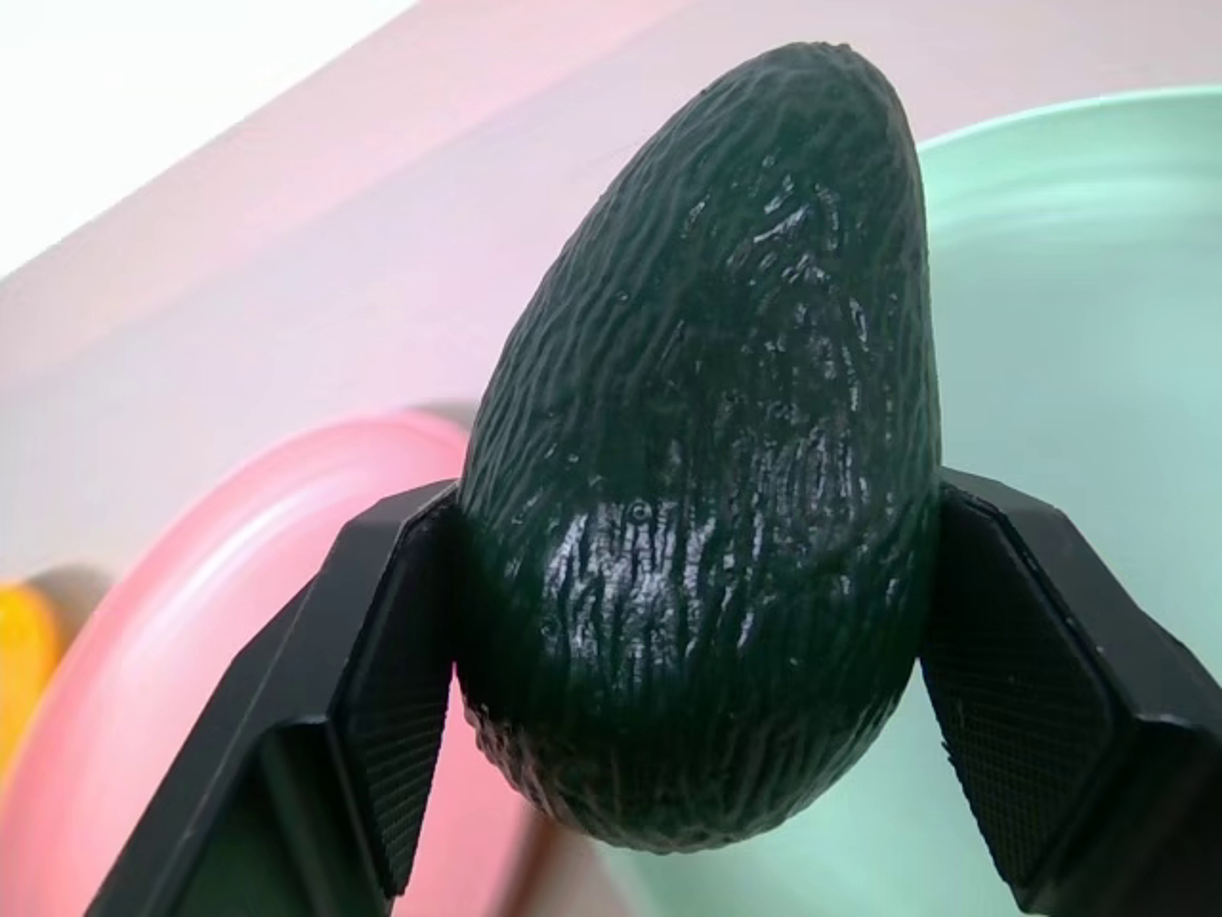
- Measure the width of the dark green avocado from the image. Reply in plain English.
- The span of the dark green avocado from edge to edge is 51 millimeters.
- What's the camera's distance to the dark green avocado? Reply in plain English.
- Looking through the camera, the dark green avocado is about 71 millimeters away.
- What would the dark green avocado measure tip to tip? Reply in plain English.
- The physical length of the dark green avocado comes to roughly 90 millimeters.
